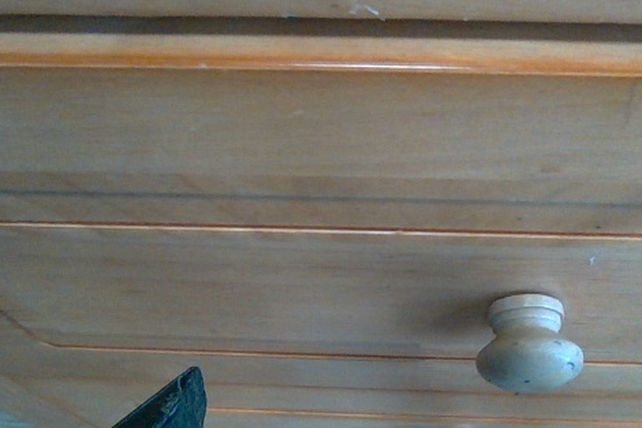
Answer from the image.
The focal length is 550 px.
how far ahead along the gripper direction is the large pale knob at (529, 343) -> Approximately 1.8 cm.
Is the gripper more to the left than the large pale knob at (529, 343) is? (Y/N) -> Y.
